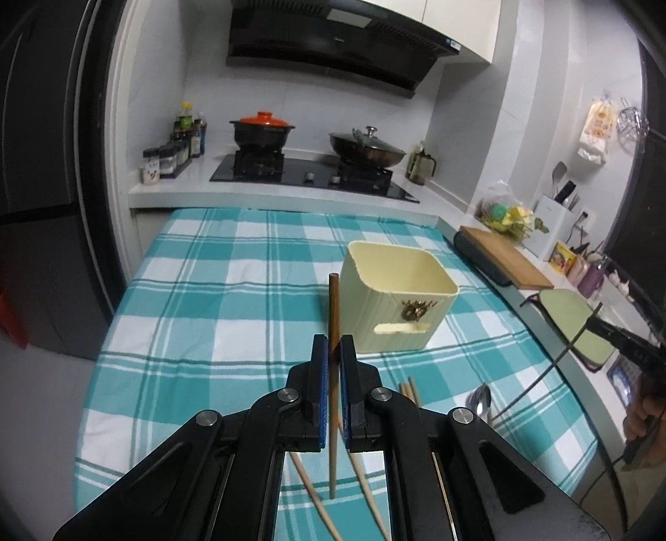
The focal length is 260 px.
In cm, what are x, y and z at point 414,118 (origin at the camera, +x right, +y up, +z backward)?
(43.4, 80.9, -118.3)

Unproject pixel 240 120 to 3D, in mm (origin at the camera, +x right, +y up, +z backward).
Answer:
(-325, 532, -782)

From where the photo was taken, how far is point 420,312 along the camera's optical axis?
1.137ft

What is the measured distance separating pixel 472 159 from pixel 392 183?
0.386 meters

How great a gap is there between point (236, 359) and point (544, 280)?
2.698ft

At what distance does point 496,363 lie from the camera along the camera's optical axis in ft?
1.350

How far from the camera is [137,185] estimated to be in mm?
612

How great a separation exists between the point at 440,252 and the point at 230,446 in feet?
2.584

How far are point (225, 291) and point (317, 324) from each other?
0.171 metres

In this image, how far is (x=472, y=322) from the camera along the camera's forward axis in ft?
1.632

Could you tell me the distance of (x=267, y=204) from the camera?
71.6cm

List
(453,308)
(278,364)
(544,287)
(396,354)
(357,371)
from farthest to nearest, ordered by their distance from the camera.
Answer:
(544,287) > (453,308) > (396,354) > (278,364) > (357,371)

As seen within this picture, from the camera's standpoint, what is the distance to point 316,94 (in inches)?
40.41

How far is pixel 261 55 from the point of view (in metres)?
0.780

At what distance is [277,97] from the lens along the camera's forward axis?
3.262ft

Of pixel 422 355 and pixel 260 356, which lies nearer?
pixel 260 356

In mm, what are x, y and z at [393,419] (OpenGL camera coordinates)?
(18, -44, -67)

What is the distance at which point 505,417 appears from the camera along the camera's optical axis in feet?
1.018

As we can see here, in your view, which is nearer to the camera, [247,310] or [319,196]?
[247,310]

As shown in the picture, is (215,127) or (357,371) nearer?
(357,371)

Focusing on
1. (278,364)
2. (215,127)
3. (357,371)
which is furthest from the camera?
(215,127)

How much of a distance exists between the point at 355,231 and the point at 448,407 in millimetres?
524

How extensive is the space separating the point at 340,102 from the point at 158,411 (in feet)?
4.296
